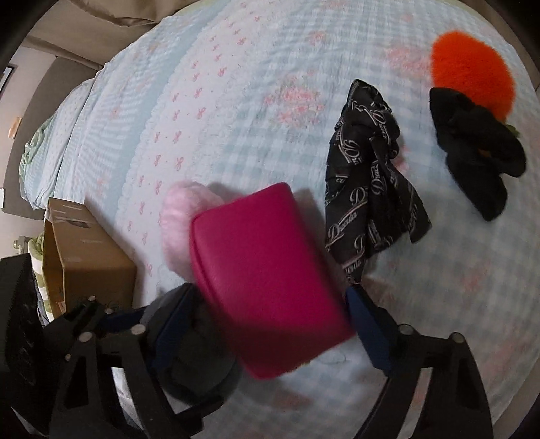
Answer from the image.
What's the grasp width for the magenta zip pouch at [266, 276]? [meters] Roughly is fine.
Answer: Approx. 0.06 m.
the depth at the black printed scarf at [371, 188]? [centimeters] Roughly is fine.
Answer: Approx. 9 cm.
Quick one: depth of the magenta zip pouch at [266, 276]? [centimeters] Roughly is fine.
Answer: Approx. 9 cm.
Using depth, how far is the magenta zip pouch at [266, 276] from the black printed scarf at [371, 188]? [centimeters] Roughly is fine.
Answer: Approx. 6 cm.
